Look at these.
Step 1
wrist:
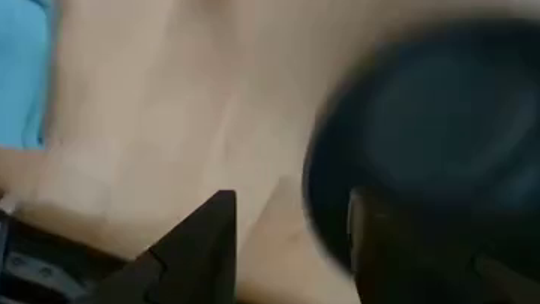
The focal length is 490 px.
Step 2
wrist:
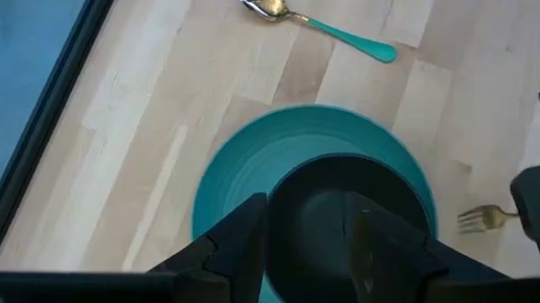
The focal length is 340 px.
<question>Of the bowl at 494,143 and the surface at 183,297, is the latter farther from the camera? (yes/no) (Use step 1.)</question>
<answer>no</answer>
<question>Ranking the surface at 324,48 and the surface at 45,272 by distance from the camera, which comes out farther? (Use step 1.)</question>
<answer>the surface at 45,272</answer>
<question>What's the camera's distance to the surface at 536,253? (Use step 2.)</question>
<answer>~13.6 inches</answer>
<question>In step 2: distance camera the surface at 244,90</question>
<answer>~16.0 inches</answer>
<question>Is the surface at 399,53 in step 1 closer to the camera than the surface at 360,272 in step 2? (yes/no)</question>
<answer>no</answer>
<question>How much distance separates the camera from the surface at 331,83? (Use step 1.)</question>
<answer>~10.8 inches</answer>
